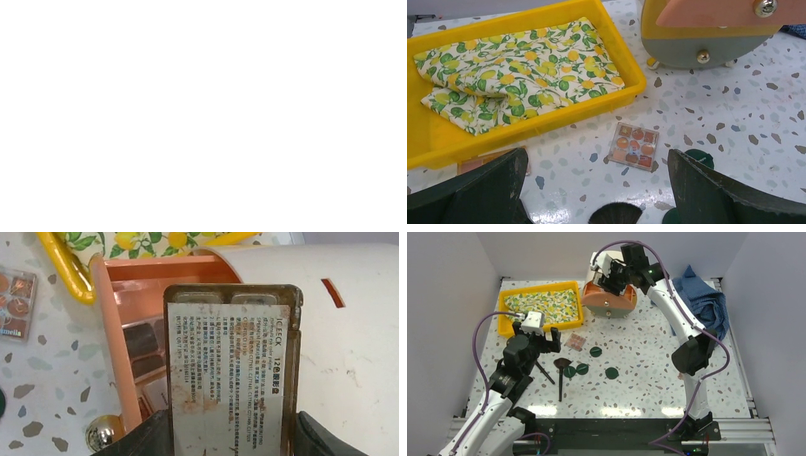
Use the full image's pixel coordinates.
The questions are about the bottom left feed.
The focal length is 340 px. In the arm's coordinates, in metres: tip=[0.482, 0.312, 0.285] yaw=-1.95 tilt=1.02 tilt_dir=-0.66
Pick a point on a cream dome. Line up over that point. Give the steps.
Cream dome: at (385, 355)
Going straight down, the gripper lands at: (232, 418)
Error right in the picture ≈ 0.106 m
Error up in the picture ≈ 0.036 m
Picture right, in the arm's axes = (cos(yaw), sin(yaw)) = (cos(-1.95), sin(-1.95)) = (-0.370, -0.929)
Picture up, in the arm's axes = (-sin(yaw), cos(yaw)) = (0.929, -0.370)
Move = error right × picture right + error up × picture up = 0.106 × (-0.370, -0.929) + 0.036 × (0.929, -0.370) = (-0.006, -0.112) m
New position = tip + move = (0.482, 0.312) + (-0.006, -0.112) = (0.476, 0.200) m
Distance to move = √((-0.006)² + (-0.112)²) = 0.112 m
Lined up to begin with (within 0.02 m)? 0.112 ≥ 0.02, so no
